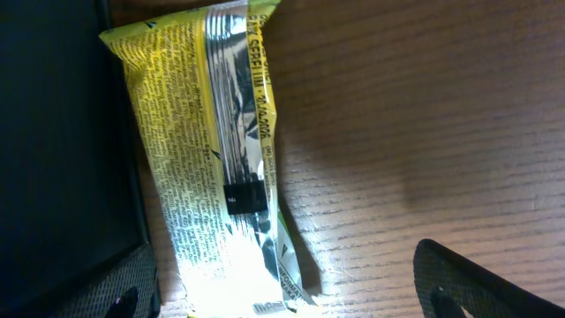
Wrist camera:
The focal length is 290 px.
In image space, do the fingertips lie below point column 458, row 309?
No.
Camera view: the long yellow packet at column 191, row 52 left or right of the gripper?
Left for the long yellow packet at column 191, row 52.
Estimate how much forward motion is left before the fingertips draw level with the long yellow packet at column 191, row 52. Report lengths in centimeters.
Roughly 1.8 cm.
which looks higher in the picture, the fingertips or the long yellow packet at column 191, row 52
In the picture, the long yellow packet at column 191, row 52 appears higher than the fingertips.
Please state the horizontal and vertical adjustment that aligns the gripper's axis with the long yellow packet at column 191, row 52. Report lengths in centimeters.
Move the gripper 2.6 cm to the left and 6.4 cm up.
